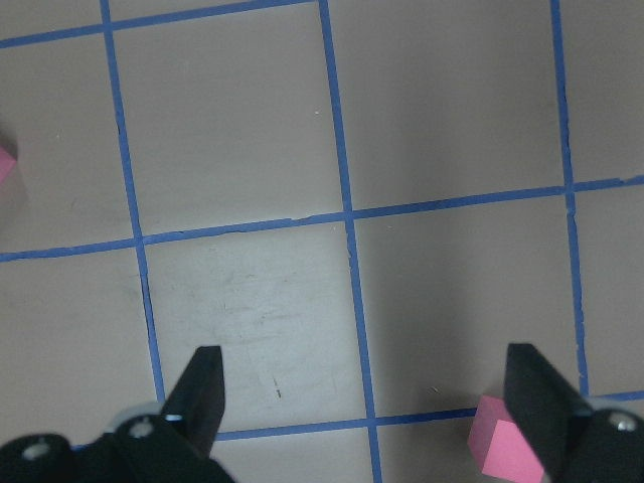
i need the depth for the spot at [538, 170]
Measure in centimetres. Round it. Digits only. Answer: 50
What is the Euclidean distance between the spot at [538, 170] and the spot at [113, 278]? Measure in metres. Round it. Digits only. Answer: 0.48
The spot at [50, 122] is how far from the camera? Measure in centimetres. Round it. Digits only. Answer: 52
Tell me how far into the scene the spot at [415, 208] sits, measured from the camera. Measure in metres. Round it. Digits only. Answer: 0.51
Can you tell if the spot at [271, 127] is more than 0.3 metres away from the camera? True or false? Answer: true
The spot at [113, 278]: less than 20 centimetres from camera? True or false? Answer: false
